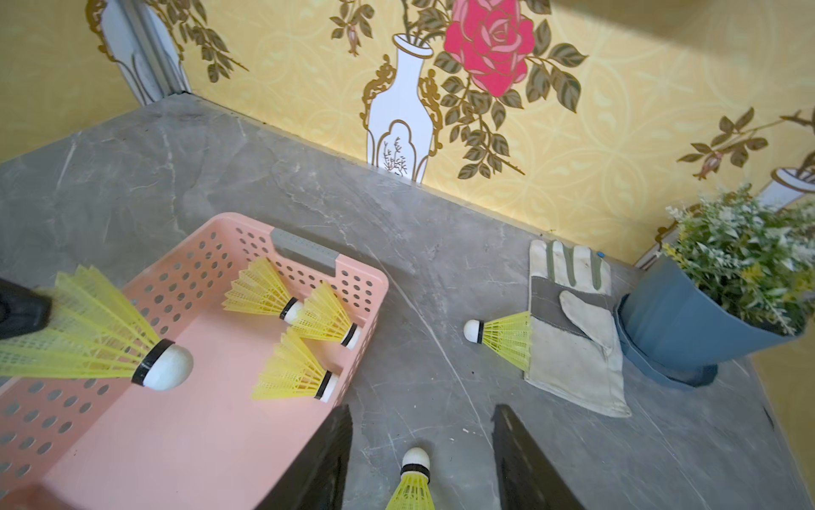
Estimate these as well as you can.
### If the plant pot at 680,330 were slid to the pink box at 120,445, which way would it move in the image, down or up? Return JSON.
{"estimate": "down"}

### Which side of the jaws is the pink box at 120,445 on in the picture, left or right? Return JSON.
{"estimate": "left"}

### Going by the photo, to move the pink box at 120,445 to where the potted plant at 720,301 is, would you go right or left? Return JSON.
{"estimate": "right"}

### Toward which side of the frame must the shuttlecock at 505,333 be moved to get to the pink box at 120,445? Say left or right. Return JSON.
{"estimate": "left"}

### In relation to the plant pot at 680,330, is the pink box at 120,445 right or left in the image? Return JSON.
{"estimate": "left"}

### Along the gripper's pointing axis, does a displacement of 50 centimeters leave the fingertips short of the plane level with the plant pot at 680,330? Return JSON.
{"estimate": false}

### For the shuttlecock to reach the pink box at 120,445, which vertical direction in the image does it need to move? Return JSON.
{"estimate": "down"}

